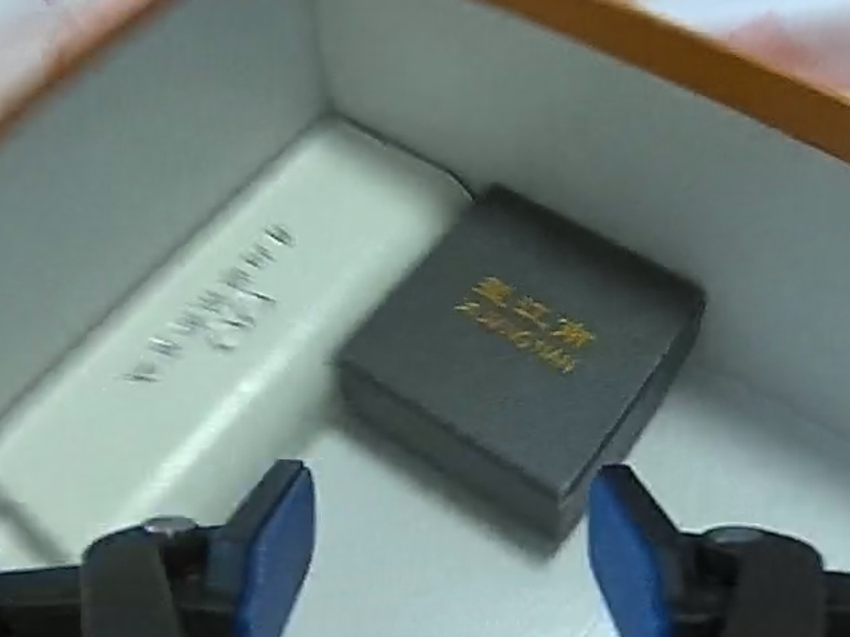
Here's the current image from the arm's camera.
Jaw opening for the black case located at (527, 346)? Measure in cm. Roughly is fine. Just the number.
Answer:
8
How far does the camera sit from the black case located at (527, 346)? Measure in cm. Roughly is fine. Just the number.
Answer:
27
